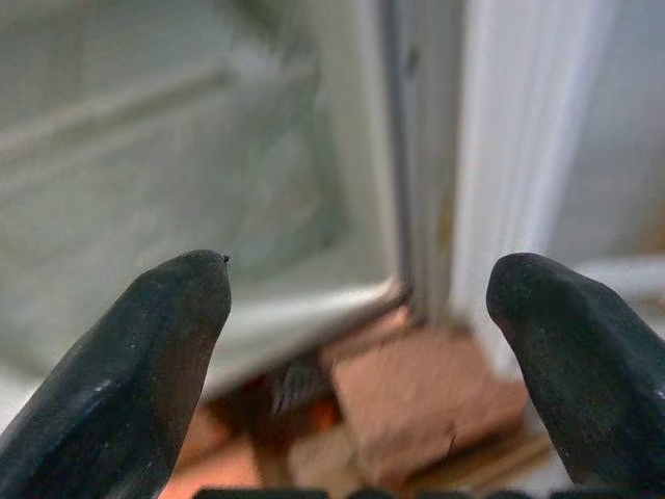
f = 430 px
| the fridge cabinet @ (x=209, y=187) distance from lens | 0.38 m |
| pixel (x=356, y=299) observed depth | 0.46 m |
| additional distance pixel (x=7, y=336) beyond pixel (x=419, y=153) | 0.11 m |
